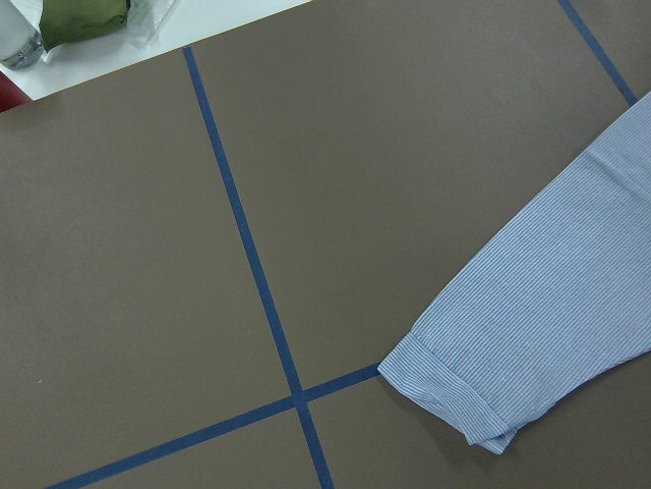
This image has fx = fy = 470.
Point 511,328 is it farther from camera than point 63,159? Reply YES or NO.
NO

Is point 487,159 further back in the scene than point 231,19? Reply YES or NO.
NO

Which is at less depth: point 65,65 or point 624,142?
Point 624,142

